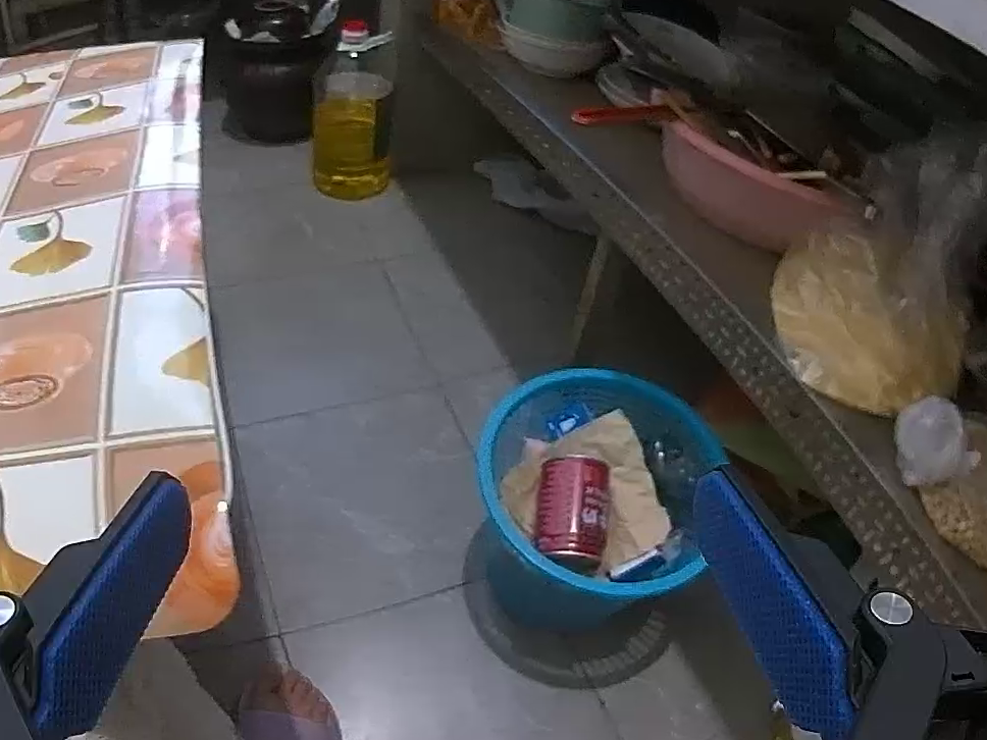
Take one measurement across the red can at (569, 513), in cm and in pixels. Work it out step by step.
Actual size ≈ 6.3 cm
Edges: (535, 511), (608, 516)
Size in pixels = √((608 − 535)² + (516 − 511)²) = 73 px
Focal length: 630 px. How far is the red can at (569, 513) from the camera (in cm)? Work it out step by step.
Distance from the camera = focal length × actual size / size in pixels = 630 × 6.3 / 73 = 54.4 cm
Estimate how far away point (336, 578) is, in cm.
66.8
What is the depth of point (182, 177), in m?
0.381
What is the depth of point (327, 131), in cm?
118.1
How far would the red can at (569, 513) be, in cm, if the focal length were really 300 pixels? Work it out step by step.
Distance from the camera = focal length × actual size / size in pixels = 300 × 6.3 / 73 = 25.9 cm
